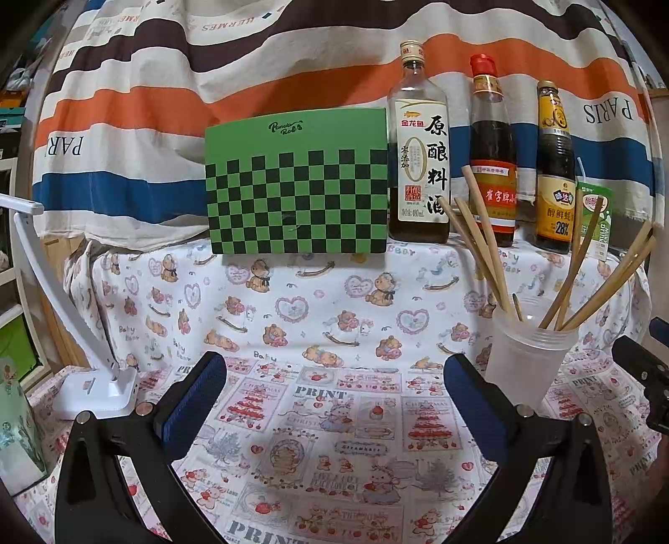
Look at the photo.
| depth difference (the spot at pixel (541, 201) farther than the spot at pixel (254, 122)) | 2.0 inches |
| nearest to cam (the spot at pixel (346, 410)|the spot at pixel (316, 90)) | the spot at pixel (346, 410) |
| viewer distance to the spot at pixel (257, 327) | 11.3 inches |
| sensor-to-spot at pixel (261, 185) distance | 8.4 inches |
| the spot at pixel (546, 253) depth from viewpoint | 9.1 inches |
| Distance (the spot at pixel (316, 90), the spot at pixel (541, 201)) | 13.1 inches |
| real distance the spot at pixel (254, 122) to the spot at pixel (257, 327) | 8.6 inches |
